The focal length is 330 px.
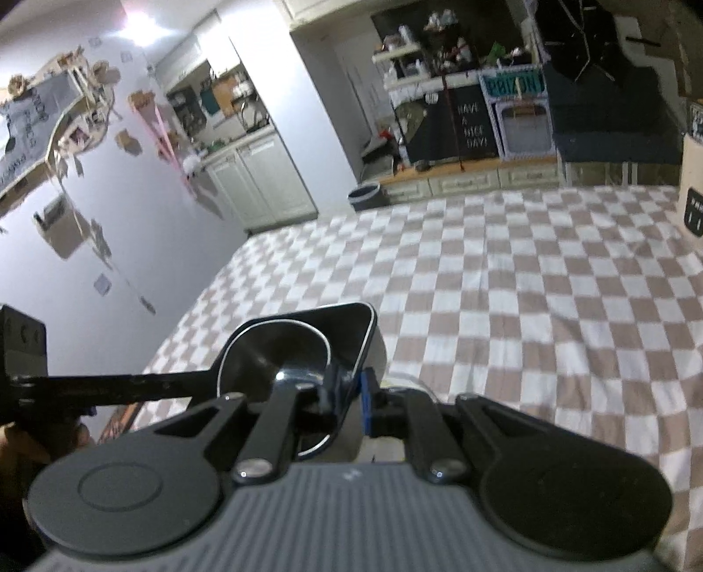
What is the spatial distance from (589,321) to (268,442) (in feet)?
1.260

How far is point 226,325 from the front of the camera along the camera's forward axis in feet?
1.965

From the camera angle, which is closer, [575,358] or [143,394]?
[143,394]

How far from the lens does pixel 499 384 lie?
1.018 ft

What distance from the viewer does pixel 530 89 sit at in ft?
4.548

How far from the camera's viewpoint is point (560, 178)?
1.653 m

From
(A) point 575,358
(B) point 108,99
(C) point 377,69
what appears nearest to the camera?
(A) point 575,358

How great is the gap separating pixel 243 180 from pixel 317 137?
89.9 cm

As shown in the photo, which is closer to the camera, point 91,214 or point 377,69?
point 91,214

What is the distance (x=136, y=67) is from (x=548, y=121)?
2.125 metres

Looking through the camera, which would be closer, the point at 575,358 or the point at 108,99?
the point at 575,358

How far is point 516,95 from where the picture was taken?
1.453m

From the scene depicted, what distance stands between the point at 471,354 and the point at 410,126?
2024 mm

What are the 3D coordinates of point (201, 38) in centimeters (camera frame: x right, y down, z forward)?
(-116.3, -201.9, 174.9)

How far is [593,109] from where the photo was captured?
122.4 centimetres

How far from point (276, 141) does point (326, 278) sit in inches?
83.76

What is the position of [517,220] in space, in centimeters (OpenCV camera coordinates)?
(28.3, -13.3, 49.5)

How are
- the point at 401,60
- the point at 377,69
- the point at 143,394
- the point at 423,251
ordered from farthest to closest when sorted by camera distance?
the point at 377,69
the point at 401,60
the point at 423,251
the point at 143,394

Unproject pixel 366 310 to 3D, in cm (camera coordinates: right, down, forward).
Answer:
(0.9, 0.7, 19.1)

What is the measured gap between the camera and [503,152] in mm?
1764

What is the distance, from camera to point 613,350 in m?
0.269

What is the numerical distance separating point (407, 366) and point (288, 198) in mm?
2538

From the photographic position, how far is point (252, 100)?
2.354 m
